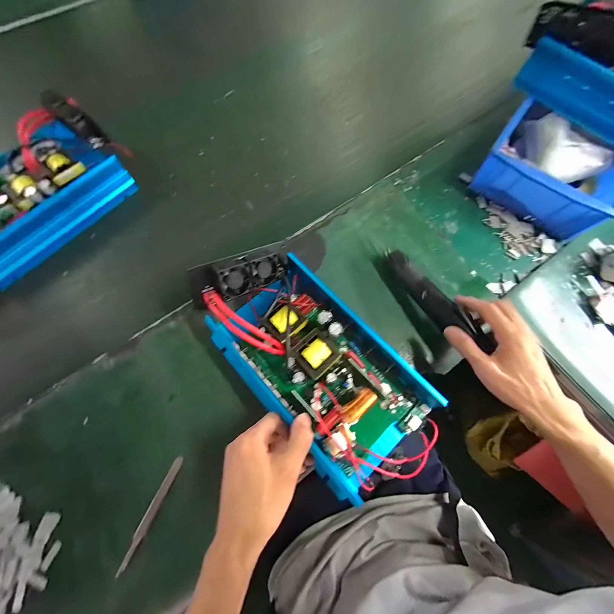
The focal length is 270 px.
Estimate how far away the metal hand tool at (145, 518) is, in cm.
31.4
